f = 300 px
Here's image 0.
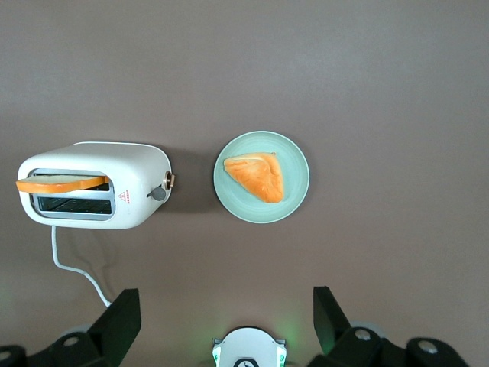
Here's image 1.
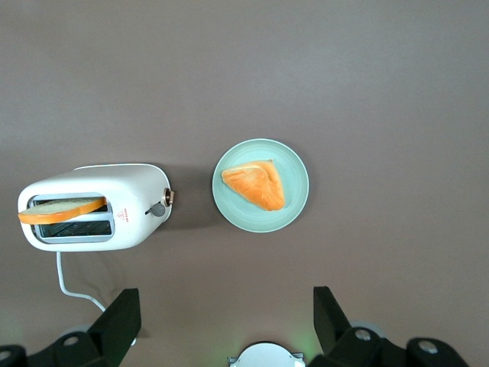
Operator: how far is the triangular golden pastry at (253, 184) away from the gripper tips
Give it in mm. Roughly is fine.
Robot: 433 mm
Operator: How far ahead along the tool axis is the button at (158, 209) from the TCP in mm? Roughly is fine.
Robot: 354 mm
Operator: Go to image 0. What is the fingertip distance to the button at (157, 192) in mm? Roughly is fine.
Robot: 389 mm
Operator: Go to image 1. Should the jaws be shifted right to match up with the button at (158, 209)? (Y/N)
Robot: N
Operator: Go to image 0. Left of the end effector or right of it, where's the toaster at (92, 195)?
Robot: Left
